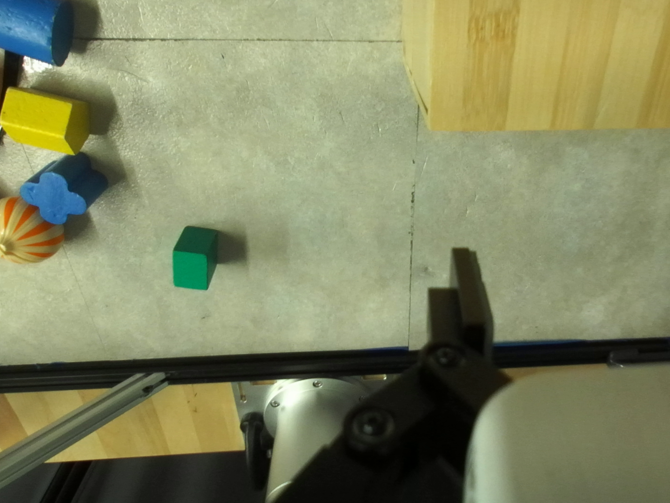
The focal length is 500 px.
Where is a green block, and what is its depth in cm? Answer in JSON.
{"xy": [197, 243], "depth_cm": 41.4}
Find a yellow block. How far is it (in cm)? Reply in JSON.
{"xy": [45, 119], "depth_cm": 34.2}
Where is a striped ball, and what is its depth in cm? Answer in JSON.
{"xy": [20, 236], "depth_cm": 37.4}
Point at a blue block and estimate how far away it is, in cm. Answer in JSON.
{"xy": [26, 25], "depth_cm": 31.0}
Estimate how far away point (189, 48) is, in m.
0.357
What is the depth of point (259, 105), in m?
0.383
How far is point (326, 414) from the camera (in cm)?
50.9
